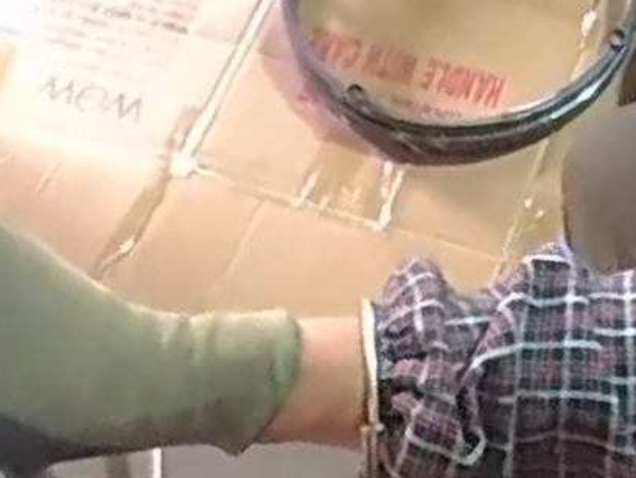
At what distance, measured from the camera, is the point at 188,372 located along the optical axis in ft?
1.18

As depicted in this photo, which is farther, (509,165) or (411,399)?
(509,165)

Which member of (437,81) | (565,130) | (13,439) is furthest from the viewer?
(437,81)

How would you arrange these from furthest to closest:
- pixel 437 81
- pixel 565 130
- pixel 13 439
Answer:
1. pixel 437 81
2. pixel 565 130
3. pixel 13 439

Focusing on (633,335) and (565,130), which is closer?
(633,335)

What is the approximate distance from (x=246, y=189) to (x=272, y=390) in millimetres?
791

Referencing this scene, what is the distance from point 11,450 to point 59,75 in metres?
0.98

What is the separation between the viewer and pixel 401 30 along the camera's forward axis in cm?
123.7

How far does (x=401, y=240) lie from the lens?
1084 millimetres

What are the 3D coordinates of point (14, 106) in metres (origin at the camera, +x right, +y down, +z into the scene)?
(-0.335, -0.150, 1.260)

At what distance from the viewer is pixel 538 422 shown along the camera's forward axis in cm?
36.5

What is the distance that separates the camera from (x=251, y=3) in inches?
48.68

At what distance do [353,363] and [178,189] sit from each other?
0.80 metres

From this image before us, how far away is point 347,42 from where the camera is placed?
1178mm

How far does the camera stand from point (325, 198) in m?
1.13

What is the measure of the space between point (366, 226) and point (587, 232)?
496 mm

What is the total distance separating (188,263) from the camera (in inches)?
43.31

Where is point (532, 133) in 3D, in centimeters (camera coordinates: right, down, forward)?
(22.6, -11.3, 107.0)

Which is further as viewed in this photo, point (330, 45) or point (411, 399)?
point (330, 45)

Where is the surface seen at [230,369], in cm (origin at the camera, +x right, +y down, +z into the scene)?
(-2.8, 4.4, 36.2)

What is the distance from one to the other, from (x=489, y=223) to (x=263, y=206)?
9.23 inches

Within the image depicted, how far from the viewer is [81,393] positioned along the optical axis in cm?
35.0

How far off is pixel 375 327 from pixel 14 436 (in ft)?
0.40
